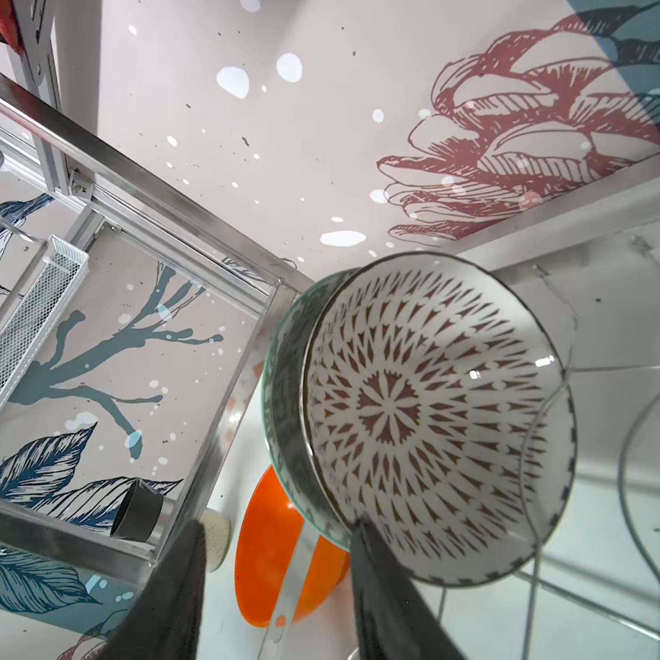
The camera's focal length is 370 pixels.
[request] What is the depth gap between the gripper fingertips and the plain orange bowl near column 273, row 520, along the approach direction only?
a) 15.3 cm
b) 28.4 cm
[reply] a
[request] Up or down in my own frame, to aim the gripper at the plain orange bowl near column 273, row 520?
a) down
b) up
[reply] a
